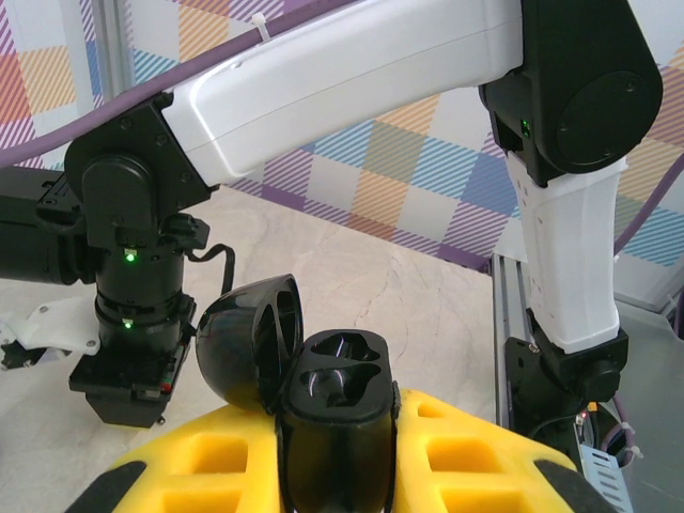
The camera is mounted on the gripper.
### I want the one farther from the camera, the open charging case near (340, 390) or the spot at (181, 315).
the spot at (181, 315)

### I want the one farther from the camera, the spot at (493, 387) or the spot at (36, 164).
the spot at (36, 164)

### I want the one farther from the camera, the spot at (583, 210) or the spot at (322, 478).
the spot at (583, 210)

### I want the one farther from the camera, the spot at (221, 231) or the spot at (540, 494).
the spot at (221, 231)

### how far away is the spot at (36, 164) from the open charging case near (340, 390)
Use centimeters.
76.8 centimetres

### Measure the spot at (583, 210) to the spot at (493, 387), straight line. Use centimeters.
28.5 centimetres

